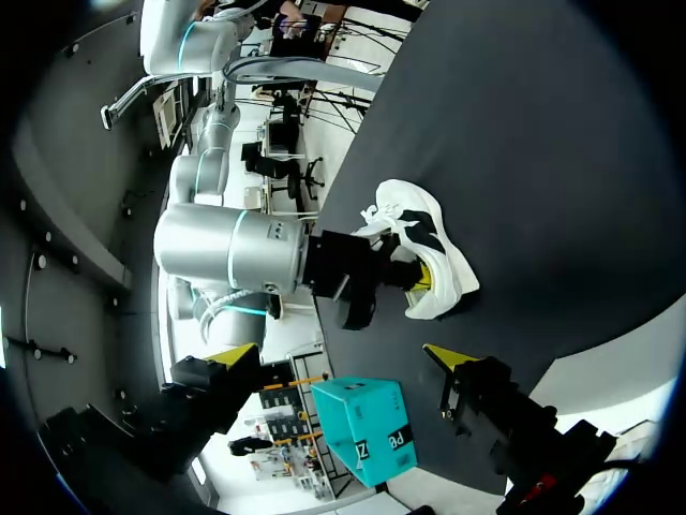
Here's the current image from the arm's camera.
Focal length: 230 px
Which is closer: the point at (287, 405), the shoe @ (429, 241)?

The shoe @ (429, 241).

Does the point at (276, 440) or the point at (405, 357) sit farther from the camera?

The point at (276, 440).

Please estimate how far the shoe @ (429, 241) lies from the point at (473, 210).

Approx. 0.1 m.

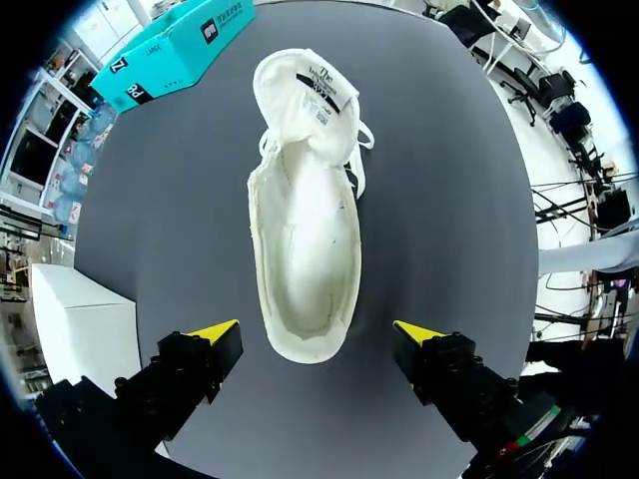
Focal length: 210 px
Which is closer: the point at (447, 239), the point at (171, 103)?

The point at (447, 239).

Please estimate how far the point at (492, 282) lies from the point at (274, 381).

Approx. 0.3 m.

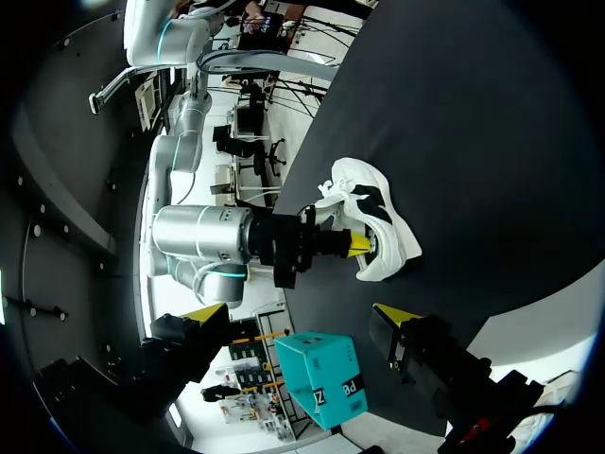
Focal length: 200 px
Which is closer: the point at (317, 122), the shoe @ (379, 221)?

The shoe @ (379, 221).

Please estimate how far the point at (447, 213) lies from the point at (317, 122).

Approx. 0.5 m.

